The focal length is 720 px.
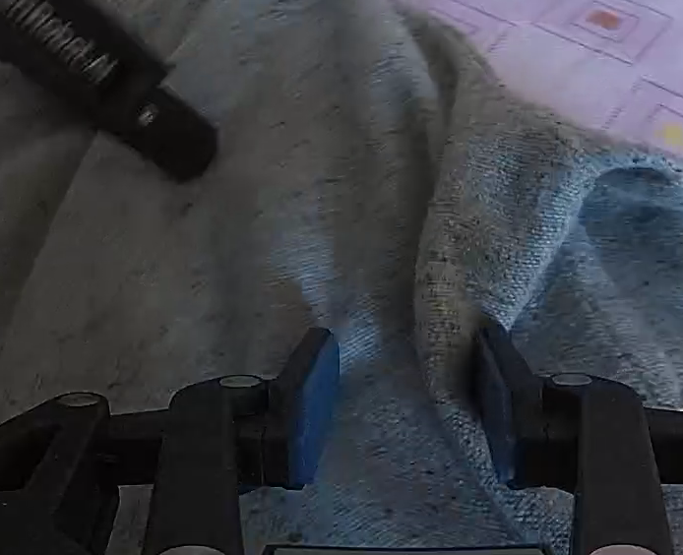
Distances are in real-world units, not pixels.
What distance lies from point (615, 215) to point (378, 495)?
8.6 centimetres

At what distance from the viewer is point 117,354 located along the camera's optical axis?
0.492 ft

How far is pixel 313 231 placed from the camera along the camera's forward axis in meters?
0.16

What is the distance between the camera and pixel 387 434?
138mm

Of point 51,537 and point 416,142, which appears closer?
point 51,537

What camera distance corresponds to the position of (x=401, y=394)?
5.54 inches

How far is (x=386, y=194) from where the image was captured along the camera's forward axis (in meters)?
0.16

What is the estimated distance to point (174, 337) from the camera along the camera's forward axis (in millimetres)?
152

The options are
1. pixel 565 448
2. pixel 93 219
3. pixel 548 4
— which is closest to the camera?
pixel 565 448

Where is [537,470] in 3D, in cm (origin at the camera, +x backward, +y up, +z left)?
(-9.2, -2.6, -2.5)

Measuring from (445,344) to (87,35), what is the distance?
10.7 cm

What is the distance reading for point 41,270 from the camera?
17.6cm

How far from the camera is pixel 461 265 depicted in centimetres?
14.0

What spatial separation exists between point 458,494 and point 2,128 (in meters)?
0.16

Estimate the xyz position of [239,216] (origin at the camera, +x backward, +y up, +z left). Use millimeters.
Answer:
(-175, 14, 24)

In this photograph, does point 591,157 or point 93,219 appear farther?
point 93,219

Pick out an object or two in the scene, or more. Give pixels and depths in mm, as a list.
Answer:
- pants (313, 113): 177 mm
